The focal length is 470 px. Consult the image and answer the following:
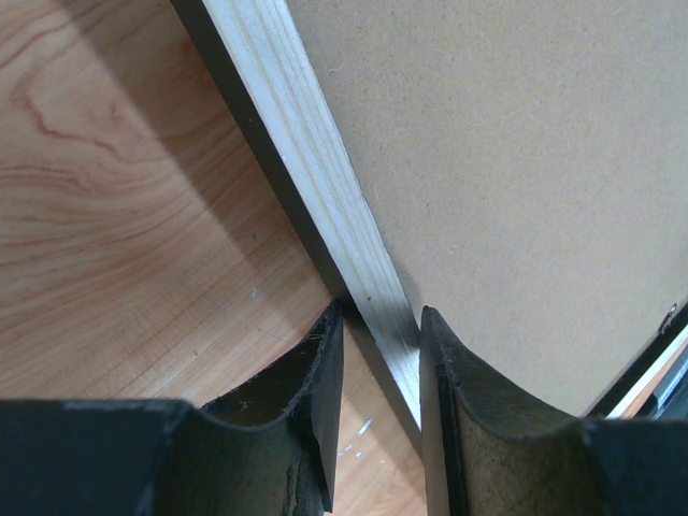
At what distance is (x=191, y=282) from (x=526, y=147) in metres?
0.120

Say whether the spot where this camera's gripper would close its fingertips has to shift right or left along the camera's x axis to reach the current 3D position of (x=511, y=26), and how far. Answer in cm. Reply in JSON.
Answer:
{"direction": "right", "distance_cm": 3.8}

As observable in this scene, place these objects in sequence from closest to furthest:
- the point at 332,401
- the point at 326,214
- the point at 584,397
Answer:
the point at 332,401 → the point at 326,214 → the point at 584,397

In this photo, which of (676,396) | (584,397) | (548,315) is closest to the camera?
(548,315)

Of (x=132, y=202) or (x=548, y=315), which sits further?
(x=548, y=315)

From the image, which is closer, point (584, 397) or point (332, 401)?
point (332, 401)

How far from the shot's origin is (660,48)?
6.94 inches

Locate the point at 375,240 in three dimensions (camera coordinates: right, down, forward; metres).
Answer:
(0.009, -0.005, 0.134)

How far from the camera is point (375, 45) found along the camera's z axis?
0.120m

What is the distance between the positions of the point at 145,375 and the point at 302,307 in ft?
0.177

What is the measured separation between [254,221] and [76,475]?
12.3 centimetres

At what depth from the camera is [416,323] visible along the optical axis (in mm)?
154

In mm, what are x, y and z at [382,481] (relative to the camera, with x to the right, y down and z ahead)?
(18, 104, 215)

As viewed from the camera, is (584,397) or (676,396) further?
(676,396)

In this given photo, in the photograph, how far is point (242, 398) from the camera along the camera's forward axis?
7.9 cm

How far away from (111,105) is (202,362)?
0.265ft

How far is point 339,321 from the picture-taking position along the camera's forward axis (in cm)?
12.9

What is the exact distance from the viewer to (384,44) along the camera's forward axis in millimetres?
121

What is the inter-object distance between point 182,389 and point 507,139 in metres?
0.135

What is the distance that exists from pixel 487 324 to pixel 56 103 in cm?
15.6

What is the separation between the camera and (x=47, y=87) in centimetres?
11.8

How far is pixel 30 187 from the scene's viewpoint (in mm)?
122

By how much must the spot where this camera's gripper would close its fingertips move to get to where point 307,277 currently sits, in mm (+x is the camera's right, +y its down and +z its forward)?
(-25, -12, 18)

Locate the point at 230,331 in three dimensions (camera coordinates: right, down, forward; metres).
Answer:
(-0.037, 0.024, 0.158)

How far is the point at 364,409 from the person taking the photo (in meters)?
0.197

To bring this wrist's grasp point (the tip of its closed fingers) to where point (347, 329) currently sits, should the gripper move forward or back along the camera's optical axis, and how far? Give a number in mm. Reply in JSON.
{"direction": "forward", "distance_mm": 31}

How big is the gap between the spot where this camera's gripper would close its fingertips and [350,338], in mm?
37
